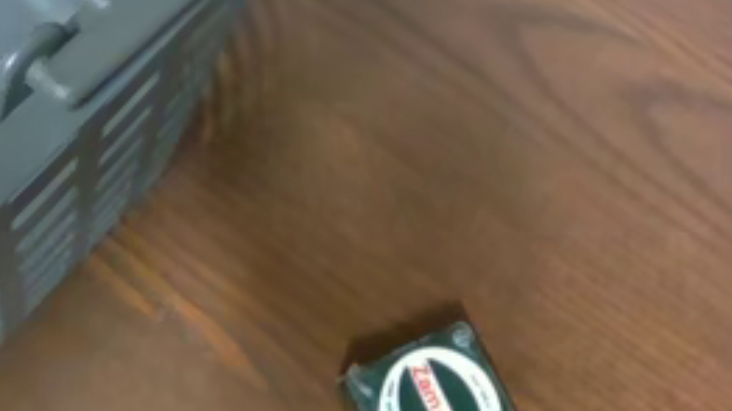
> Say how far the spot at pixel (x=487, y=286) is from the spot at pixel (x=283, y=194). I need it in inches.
4.3 inches
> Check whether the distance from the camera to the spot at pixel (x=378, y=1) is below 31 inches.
yes
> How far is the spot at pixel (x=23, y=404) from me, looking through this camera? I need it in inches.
15.2 inches
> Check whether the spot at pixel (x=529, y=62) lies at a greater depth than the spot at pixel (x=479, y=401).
yes
